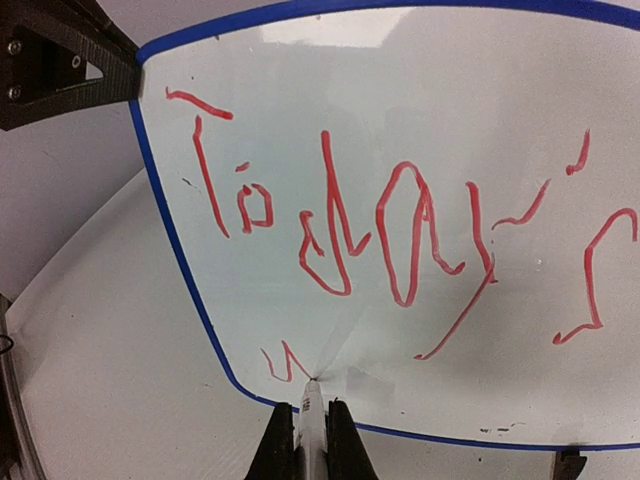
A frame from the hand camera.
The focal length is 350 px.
**Question:** Give me the range from the camera to the spot at pixel x=522, y=115. [centimeters] Leave out the unit.
**Answer:** 7.8

**Question:** Is the spot at pixel x=195, y=346 nearer than 40 centimetres to the camera or not?
**Answer:** Yes.

**Question:** What's the camera's distance to the spot at pixel x=305, y=165 in centimeters? Leave out the unit.
**Answer:** 11.1

**Question:** From the camera, how far is the spot at pixel x=101, y=210 in centimeters? Leave out the unit.
**Answer:** 44.4

**Question:** How far from the camera would you say the spot at pixel x=231, y=20 is in centimeters? Leave out the unit.
**Answer:** 9.1

**Question:** the depth at the spot at pixel x=332, y=413 in centimeters? Leave out the unit.
**Answer:** 8.3

**Question:** From the camera, how far is the spot at pixel x=457, y=329 in centimeters? Leave out the unit.
**Answer:** 12.5

